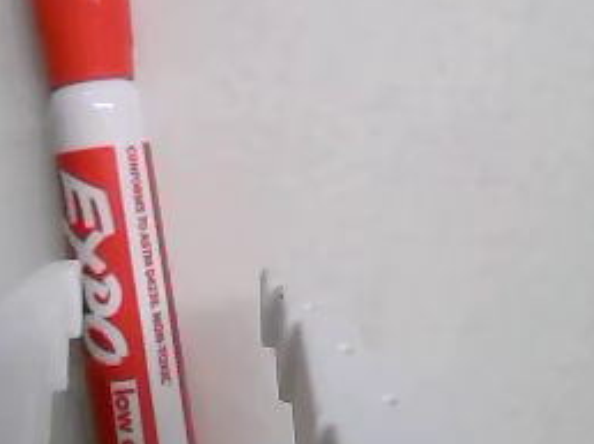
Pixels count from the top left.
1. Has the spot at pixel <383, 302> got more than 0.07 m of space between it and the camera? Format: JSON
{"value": true}
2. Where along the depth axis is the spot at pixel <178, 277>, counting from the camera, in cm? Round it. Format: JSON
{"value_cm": 16}
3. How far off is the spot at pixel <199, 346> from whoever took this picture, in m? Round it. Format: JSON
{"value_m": 0.16}
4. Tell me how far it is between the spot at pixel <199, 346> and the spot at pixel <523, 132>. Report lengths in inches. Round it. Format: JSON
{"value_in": 3}
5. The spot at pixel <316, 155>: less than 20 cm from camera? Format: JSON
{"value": true}
